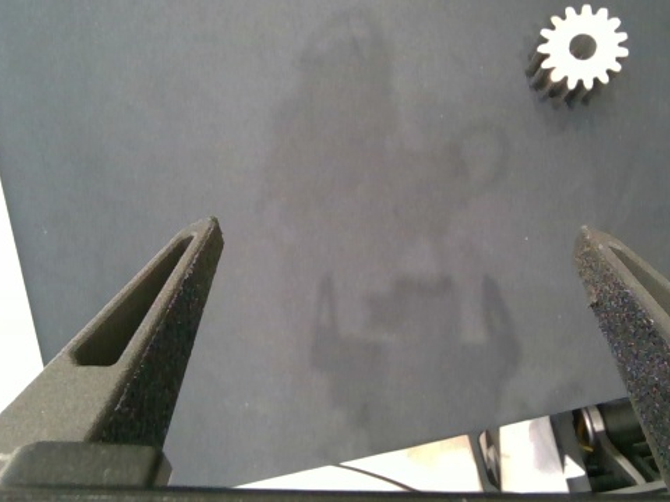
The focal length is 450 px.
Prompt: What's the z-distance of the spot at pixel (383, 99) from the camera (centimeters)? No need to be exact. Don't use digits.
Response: thirty-one centimetres

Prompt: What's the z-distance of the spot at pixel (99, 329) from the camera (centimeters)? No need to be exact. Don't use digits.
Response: nine centimetres

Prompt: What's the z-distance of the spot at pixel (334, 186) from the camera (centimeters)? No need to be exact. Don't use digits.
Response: thirty-one centimetres

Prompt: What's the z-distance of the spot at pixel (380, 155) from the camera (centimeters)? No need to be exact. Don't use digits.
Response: thirty-one centimetres

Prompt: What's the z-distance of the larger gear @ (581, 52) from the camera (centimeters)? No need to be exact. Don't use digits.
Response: twenty-seven centimetres

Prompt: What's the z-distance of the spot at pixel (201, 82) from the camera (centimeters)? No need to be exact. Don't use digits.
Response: thirty-three centimetres

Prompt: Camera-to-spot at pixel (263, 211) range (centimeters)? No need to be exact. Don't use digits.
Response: thirty-two centimetres

